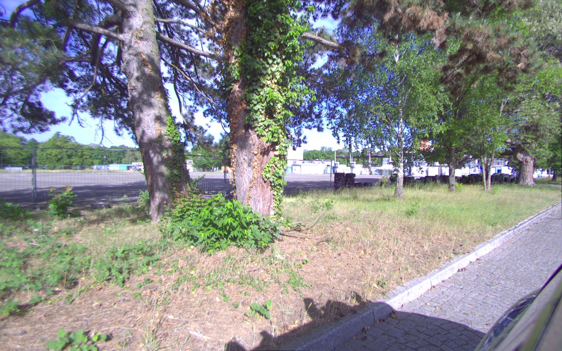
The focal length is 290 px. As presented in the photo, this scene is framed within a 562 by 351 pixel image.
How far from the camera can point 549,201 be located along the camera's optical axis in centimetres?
1323

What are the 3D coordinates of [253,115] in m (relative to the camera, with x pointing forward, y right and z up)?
(4.61, -0.38, 0.86)

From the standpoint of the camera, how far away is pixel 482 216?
7794mm

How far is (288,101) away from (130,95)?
347 centimetres

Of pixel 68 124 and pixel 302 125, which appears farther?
pixel 302 125

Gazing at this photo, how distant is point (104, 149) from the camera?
35.2ft

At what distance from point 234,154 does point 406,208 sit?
527 cm

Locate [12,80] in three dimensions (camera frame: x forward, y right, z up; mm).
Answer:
(8892, -8096, 2697)

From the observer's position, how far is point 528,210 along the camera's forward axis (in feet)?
33.8

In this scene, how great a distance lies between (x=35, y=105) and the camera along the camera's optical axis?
32.4ft

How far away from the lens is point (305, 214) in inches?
291

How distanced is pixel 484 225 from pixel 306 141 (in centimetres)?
800

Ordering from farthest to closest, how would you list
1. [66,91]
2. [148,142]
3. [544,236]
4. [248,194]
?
[66,91]
[544,236]
[148,142]
[248,194]

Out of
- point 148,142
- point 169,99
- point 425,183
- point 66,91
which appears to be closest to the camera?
point 148,142

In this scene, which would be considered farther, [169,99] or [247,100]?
[169,99]

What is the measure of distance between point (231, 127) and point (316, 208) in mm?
4075

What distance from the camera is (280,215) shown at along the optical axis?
6.36 metres

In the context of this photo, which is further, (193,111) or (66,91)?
(66,91)

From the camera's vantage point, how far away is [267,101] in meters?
4.43

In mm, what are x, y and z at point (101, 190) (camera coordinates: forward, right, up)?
(17045, -10319, -1052)

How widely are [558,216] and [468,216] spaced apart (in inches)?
252

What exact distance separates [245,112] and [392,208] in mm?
4717

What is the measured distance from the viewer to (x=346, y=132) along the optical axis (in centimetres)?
1244
